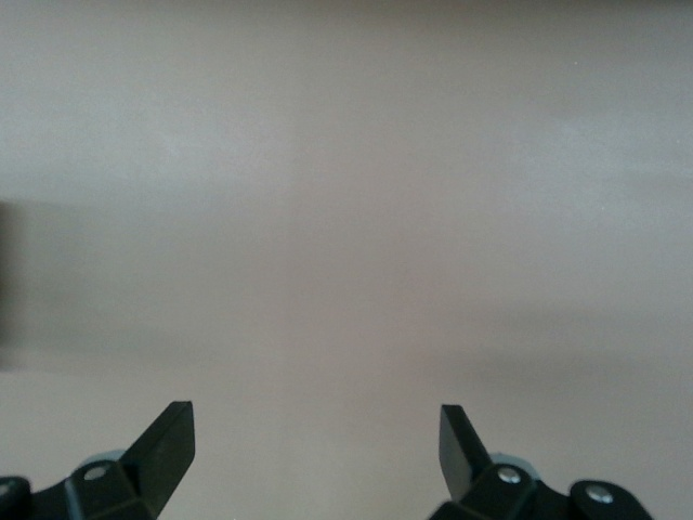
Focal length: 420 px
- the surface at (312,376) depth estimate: 60 cm
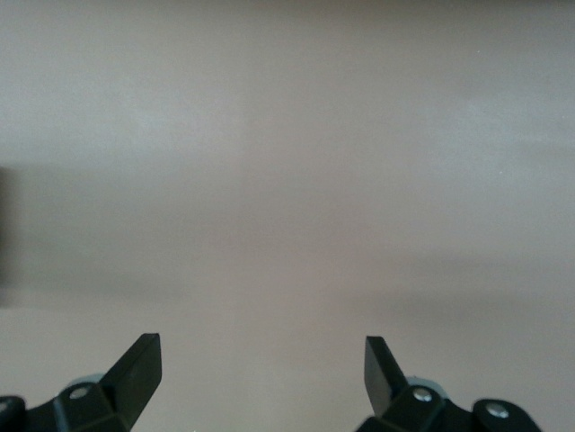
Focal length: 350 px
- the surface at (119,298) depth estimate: 61 cm
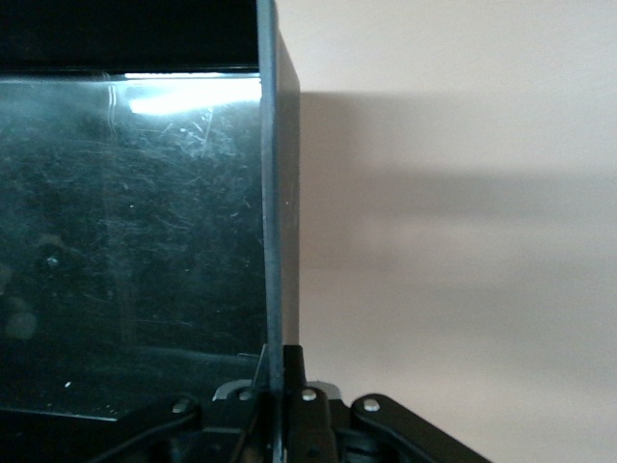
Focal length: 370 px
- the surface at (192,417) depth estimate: 11 cm
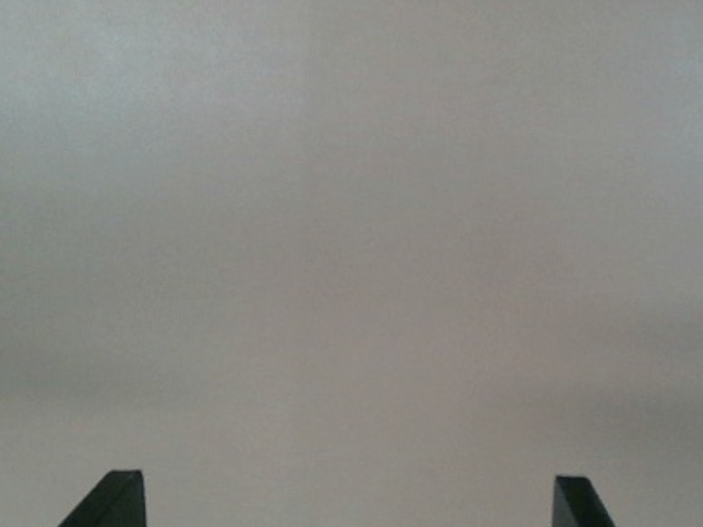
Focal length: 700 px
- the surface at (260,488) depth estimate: 63 cm
